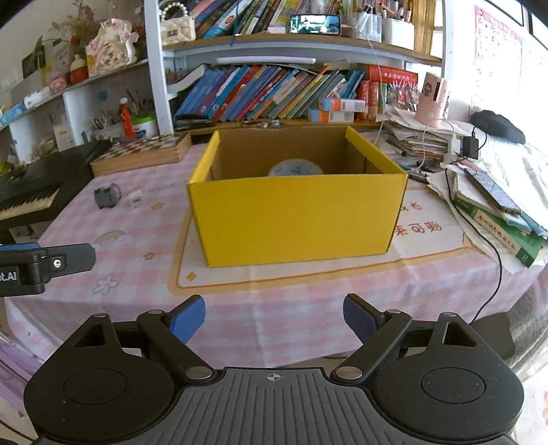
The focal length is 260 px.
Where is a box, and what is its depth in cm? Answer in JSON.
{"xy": [298, 219], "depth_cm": 27.1}
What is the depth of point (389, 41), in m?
0.544
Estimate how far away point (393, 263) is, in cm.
30.5
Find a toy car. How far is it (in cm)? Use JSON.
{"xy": [107, 197], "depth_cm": 42.8}
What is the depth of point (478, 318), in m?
0.356
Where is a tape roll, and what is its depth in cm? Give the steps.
Position in the image: (295, 168)
Edge pixels: (271, 168), (319, 166)
Span in pixels = √((319 − 271)² + (168 − 166)²) = 48 px
Physical span ≈ 7.6 cm
Depth = focal length × physical span ÷ span in pixels = 260 × 7.6 ÷ 48 = 41.2 cm
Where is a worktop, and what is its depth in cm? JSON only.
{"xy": [136, 240], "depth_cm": 35.5}
